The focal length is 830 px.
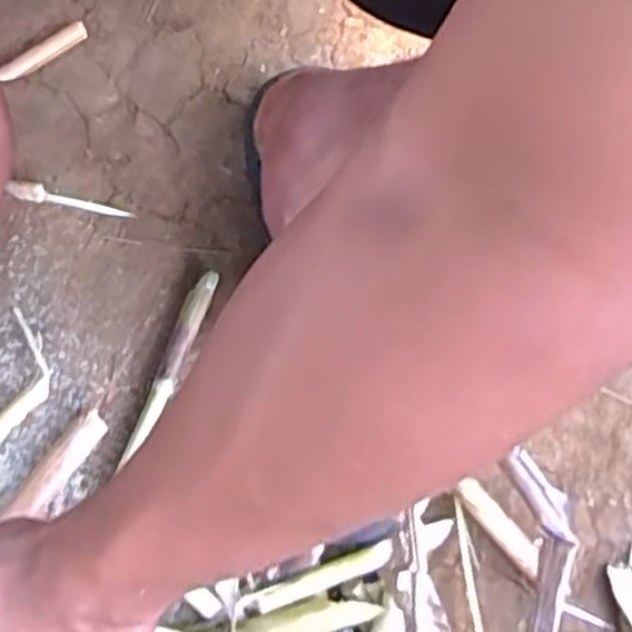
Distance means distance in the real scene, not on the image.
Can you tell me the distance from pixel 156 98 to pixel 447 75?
0.394 meters

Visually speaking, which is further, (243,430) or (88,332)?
(88,332)

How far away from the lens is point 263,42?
0.573 metres

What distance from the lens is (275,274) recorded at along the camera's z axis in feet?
0.799

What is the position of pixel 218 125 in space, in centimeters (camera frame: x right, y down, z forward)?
(-6.4, -12.8, 54.9)

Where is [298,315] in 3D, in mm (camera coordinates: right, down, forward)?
(-5, -1, 226)

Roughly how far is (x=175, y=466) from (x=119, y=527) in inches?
1.52

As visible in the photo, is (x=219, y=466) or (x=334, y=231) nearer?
(x=334, y=231)

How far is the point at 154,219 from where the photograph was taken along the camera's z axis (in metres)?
0.537

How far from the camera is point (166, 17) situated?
56.1 centimetres

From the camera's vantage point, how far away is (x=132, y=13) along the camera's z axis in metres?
0.559

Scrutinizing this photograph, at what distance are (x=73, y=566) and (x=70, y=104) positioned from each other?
0.328 metres

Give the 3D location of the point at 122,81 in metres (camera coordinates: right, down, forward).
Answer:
(-0.131, -0.160, 0.544)

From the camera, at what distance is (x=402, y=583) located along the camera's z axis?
0.468 m

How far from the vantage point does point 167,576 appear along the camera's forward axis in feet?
1.002

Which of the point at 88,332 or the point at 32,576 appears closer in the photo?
the point at 32,576

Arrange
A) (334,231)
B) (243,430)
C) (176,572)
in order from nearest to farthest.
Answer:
1. (334,231)
2. (243,430)
3. (176,572)

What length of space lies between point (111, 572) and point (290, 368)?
12.8cm

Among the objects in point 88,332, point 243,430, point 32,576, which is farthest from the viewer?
point 88,332

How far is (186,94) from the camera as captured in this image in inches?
21.55

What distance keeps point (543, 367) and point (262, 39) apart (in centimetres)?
43.7

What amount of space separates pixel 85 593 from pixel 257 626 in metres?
0.169

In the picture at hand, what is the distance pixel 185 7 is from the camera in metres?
0.566
